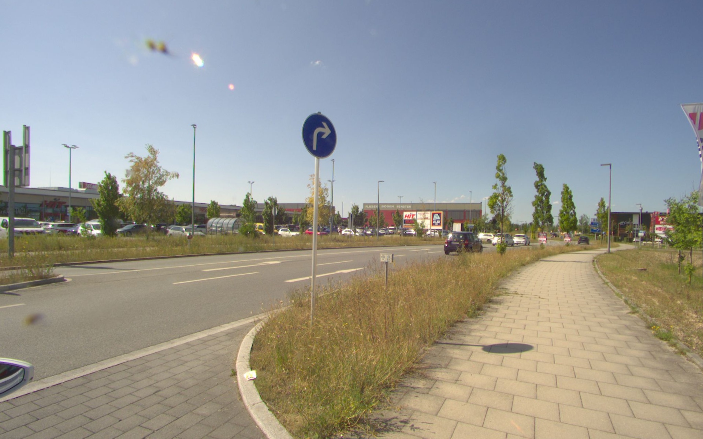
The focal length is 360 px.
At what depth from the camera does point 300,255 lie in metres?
19.1

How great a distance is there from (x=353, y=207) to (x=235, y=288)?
44.4m

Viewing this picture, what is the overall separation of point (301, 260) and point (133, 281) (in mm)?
7651

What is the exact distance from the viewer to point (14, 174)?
13.1 m

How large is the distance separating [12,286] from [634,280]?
17.1 m

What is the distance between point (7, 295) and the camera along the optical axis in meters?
7.16

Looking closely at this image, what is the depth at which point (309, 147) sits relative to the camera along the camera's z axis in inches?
191

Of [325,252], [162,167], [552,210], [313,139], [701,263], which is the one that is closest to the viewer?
[313,139]

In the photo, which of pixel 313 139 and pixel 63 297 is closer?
pixel 313 139

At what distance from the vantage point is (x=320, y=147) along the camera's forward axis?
196 inches

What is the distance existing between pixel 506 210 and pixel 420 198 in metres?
36.0

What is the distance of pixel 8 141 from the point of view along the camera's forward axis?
44.5 feet

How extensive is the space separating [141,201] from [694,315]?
25953mm

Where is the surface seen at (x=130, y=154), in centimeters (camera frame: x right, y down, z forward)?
(-1507, -466, 2442)

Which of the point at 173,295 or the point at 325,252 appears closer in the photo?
the point at 173,295

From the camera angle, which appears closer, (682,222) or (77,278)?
(77,278)

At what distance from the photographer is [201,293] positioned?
8.04m

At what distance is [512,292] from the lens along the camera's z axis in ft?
29.2

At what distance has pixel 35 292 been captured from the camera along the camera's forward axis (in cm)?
749

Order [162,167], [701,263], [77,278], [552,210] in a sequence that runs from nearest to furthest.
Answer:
1. [77,278]
2. [162,167]
3. [552,210]
4. [701,263]

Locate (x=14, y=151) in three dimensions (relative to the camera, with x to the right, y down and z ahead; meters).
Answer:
(-12.27, -2.61, 13.08)

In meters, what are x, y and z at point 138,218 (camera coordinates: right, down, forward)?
(-13.64, -0.48, 22.99)

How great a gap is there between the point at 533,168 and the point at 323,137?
97.9 ft
